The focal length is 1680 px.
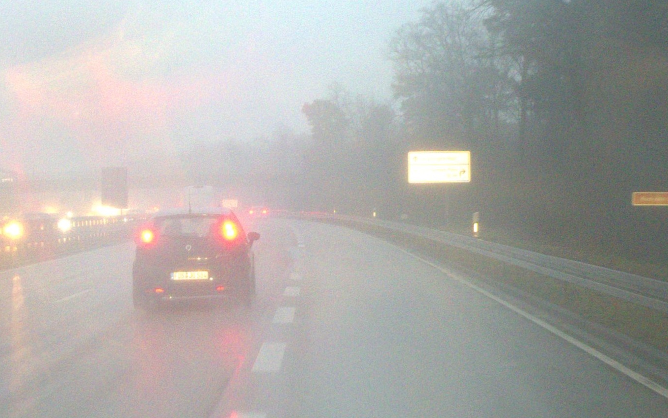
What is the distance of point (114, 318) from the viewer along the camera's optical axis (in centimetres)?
2226

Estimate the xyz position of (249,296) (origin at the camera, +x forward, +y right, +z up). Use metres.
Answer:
(22.32, -1.13, -1.15)

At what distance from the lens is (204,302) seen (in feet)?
73.3

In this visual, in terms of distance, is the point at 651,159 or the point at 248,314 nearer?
the point at 248,314

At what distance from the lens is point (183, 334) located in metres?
22.2

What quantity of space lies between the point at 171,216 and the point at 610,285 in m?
22.9

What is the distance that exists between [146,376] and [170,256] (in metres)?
1.60

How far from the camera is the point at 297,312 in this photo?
73.1ft

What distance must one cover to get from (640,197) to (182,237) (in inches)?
908

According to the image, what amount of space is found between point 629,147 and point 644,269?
3.13 metres

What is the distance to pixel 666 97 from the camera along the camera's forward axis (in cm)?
4296

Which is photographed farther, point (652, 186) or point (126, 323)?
point (652, 186)

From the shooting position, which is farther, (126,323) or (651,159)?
(651,159)

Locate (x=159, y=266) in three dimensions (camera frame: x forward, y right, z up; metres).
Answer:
(22.37, -2.32, -0.77)

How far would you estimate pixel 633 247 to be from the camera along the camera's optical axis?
4311cm

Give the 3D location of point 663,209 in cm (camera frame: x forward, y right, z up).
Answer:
(4302, 841, 0)

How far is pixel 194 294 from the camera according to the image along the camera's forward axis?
22.3 metres

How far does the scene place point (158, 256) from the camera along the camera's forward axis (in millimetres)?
22343

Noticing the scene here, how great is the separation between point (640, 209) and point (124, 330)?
23.4 m

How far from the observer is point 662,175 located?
4304 centimetres

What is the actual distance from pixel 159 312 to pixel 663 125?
2349 centimetres
